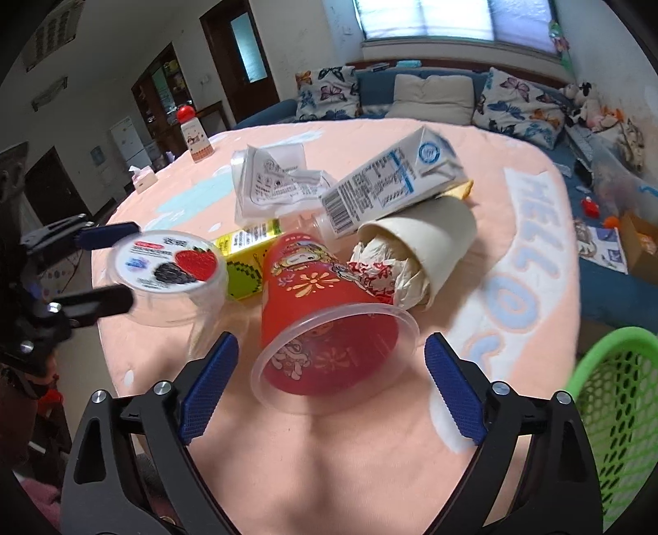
<question>How far is the spot at pixel (173, 91) from where the picture was taken? Reply in plain English.</question>
<answer>It's roughly 2720 millimeters from the lens.</answer>
<question>Judging by depth only, is the spot at pixel (149, 163) nearer to the viewer than the spot at pixel (363, 185)? True or false?</question>
<answer>False.</answer>
<question>What's the depth to the spot at pixel (267, 54)? Reply in plain English.</question>
<answer>I'd estimate 1815 millimeters.</answer>
<question>Need depth of the spot at pixel (168, 393) from the camera. Reply in plain English.</question>
<answer>I'd say 62 millimeters.</answer>
